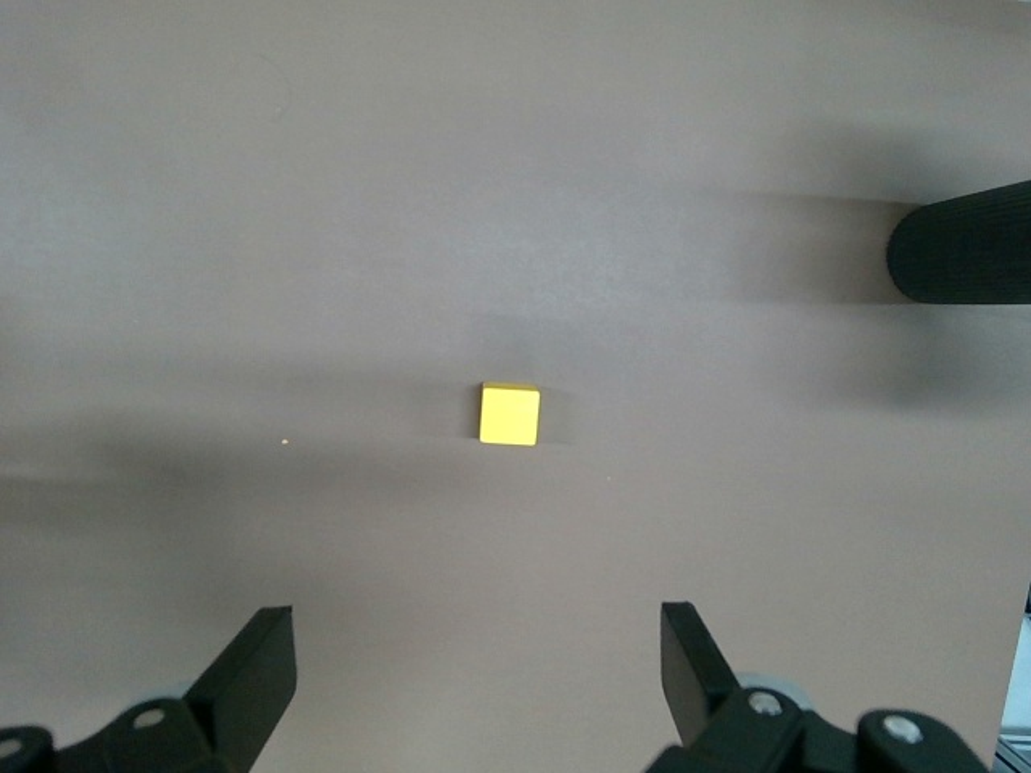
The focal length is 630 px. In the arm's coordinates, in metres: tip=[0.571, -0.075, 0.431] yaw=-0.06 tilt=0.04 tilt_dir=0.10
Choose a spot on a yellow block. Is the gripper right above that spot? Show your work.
Yellow block: pixel (509, 411)
Going straight down, the gripper lands at: (484, 408)
Gap right in the image: about 0.022 m
Gap up in the image: about -0.003 m
Image right, in the arm's axes = (cos(yaw), sin(yaw)) = (cos(-0.06), sin(-0.06)) = (0.998, -0.060)
Image up, in the arm's axes = (-sin(yaw), cos(yaw)) = (0.060, 0.998)
Move = gap right * image right + gap up * image up = 0.022 * (0.998, -0.060) + (-0.003) * (0.060, 0.998) = (0.022, -0.004) m
Target = tip + move = (0.571, -0.075) + (0.022, -0.004) = (0.593, -0.079) m
Length of the move = sqrt(0.022^2 + (-0.004)^2) = 0.022 m
Lined up (within 0.02 m)? 0.022 >= 0.02, so no
